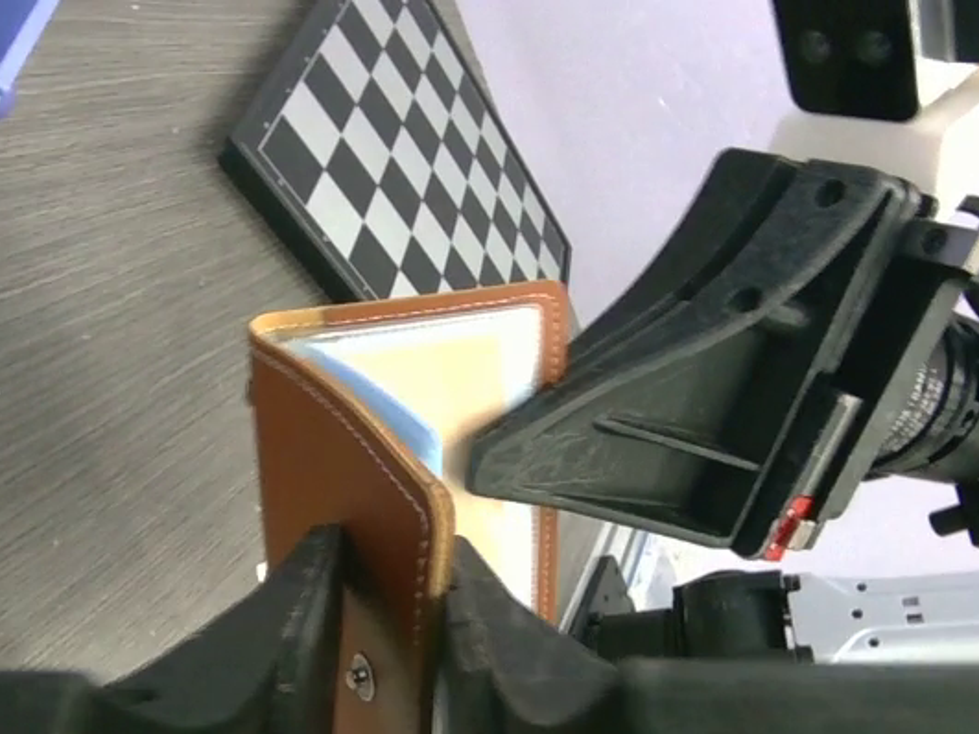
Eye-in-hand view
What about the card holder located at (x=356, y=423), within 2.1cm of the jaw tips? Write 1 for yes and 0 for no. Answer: 0
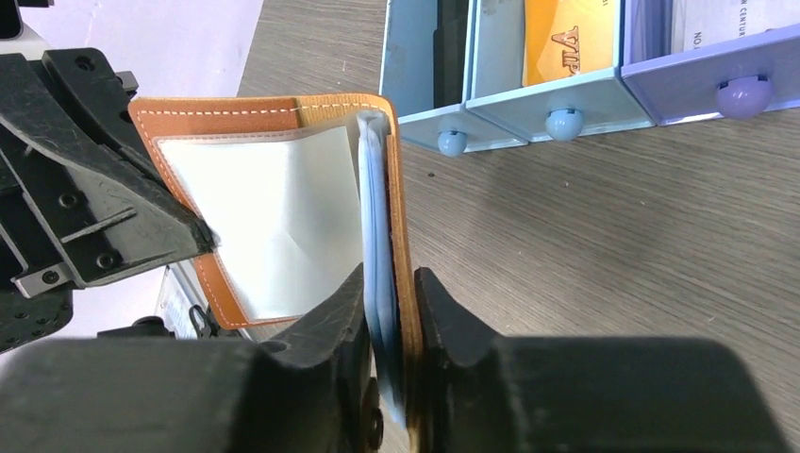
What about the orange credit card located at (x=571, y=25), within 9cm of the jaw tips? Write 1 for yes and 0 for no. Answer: 0
